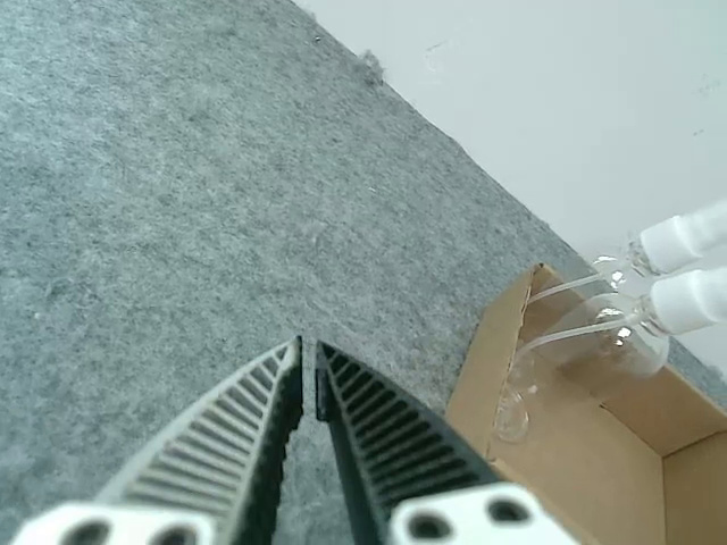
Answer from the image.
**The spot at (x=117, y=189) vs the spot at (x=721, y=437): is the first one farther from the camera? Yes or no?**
no

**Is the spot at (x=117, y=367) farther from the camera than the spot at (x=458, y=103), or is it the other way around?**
spot at (x=458, y=103)

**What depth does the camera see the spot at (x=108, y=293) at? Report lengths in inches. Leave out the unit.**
9.1

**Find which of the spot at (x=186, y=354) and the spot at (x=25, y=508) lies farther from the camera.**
spot at (x=186, y=354)

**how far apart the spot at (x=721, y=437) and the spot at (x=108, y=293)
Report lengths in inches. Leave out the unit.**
14.8

